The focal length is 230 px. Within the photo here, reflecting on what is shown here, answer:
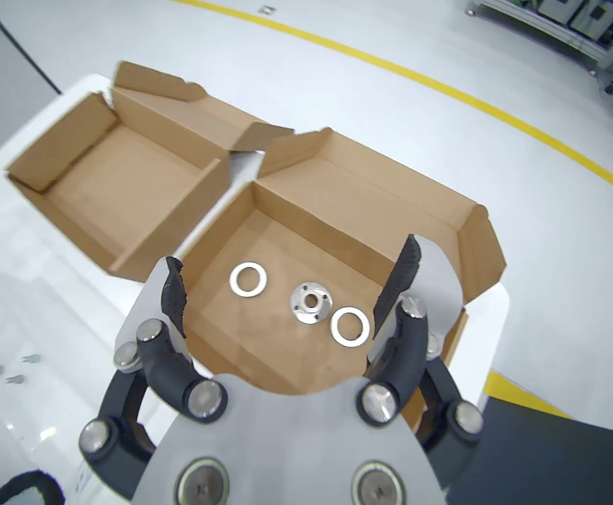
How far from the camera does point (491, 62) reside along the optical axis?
1.567 metres

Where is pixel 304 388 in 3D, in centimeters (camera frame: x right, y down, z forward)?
(1.3, 18.7, 28.8)

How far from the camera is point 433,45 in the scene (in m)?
1.638

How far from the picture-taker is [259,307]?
32.6 cm

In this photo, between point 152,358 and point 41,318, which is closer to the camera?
point 152,358

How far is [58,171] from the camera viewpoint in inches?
16.02

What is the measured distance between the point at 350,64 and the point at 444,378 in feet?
6.606

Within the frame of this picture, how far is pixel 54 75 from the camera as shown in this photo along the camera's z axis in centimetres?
158.6

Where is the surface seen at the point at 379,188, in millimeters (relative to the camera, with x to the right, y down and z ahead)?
(162, -103, 434)

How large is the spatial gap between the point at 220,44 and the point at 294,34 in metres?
0.577

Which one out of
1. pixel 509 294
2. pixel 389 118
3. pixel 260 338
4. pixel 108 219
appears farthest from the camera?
pixel 389 118

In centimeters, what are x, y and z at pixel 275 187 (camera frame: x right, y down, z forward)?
(-2.7, -7.8, 32.6)

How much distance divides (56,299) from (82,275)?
0.169 ft

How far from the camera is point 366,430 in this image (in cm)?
5.1

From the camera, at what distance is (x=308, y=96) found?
1464 mm

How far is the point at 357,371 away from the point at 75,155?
61.5 centimetres

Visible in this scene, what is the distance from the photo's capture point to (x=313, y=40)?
5.470 feet

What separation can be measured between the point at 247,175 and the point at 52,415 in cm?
45.2

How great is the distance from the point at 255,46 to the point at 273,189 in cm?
195.1

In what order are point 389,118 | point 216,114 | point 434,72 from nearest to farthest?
point 216,114 → point 389,118 → point 434,72

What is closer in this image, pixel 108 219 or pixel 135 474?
pixel 135 474

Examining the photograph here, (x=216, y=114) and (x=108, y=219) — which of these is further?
(x=216, y=114)

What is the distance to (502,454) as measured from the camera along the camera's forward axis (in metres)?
0.625
